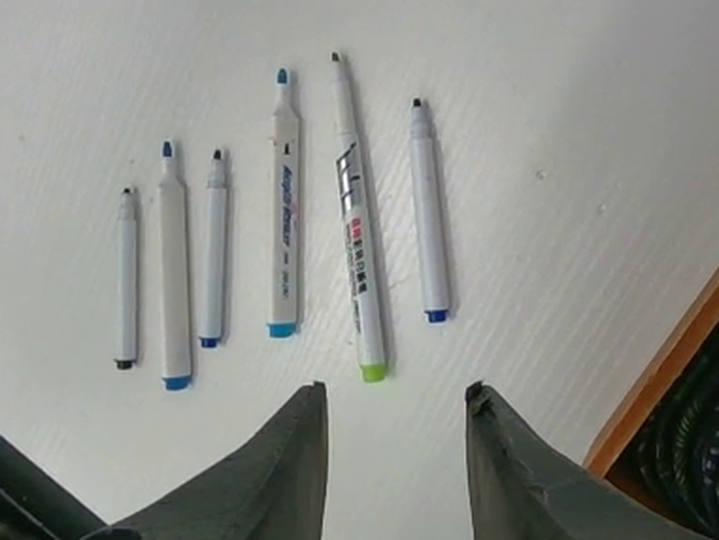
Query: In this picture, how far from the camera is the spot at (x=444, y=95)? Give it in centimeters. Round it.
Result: Approx. 29cm.
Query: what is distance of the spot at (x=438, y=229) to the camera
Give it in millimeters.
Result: Approx. 289mm.
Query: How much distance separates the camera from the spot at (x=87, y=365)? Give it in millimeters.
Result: Approx. 372mm.
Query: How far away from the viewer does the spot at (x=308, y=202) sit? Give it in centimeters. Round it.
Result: Approx. 31cm.
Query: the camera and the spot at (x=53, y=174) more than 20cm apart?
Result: Yes.
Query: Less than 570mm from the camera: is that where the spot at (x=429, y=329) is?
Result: Yes.
